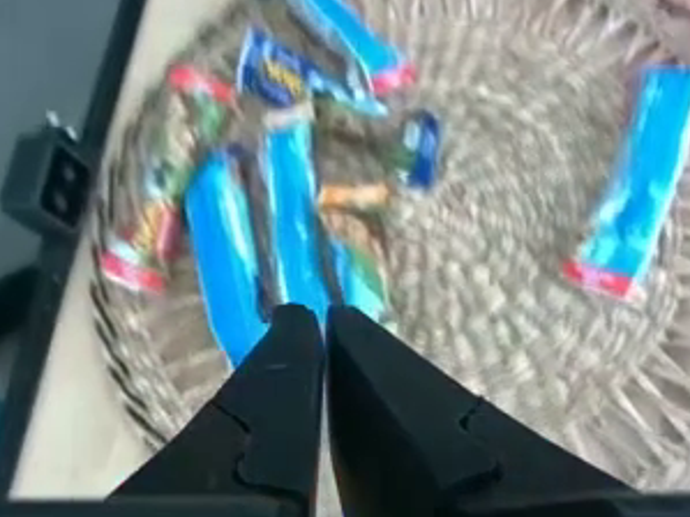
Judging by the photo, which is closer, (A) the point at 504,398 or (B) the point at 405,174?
(A) the point at 504,398

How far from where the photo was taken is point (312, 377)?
8.1cm

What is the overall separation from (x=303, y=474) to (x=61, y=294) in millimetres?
397

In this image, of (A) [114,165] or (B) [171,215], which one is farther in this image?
(A) [114,165]

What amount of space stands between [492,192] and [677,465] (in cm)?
15.2

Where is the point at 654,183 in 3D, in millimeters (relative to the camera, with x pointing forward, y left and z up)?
(368, -144, 36)

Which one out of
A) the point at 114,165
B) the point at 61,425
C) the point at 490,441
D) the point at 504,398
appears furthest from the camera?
the point at 114,165

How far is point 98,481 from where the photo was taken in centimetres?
38.8

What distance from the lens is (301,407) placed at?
7.4cm

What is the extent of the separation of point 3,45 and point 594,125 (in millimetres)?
1466

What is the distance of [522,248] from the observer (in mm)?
392

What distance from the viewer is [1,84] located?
149.0 cm

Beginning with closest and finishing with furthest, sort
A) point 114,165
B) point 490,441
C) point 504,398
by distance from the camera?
point 490,441 → point 504,398 → point 114,165

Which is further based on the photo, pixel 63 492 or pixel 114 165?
pixel 114 165

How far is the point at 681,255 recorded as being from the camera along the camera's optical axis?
0.38 metres

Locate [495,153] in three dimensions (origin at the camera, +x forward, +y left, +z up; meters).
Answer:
(0.411, -0.079, 0.057)

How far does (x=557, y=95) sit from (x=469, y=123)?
0.160 feet

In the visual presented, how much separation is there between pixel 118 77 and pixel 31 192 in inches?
4.56

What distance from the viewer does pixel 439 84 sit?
429mm

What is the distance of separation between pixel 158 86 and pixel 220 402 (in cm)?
41.5

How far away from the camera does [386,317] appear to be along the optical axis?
1.247ft

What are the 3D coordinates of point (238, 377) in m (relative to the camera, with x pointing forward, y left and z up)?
(0.080, 0.011, -0.013)

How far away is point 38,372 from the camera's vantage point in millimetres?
412
